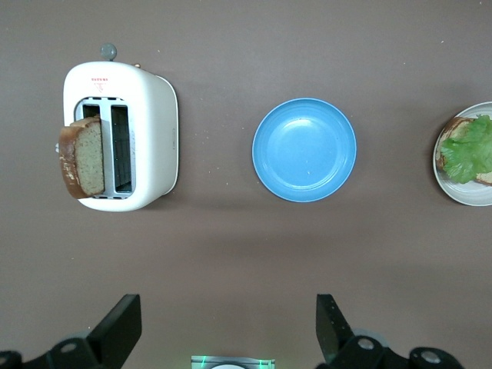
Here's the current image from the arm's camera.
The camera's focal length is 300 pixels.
If this photo were printed on thin paper and viewed from the printed side, on which side would the toaster be: left or right?
A: right
B: left
Answer: B
Would the horizontal pixel coordinate of the centre be smaller than that of the toaster?
A: no
B: yes
Answer: A
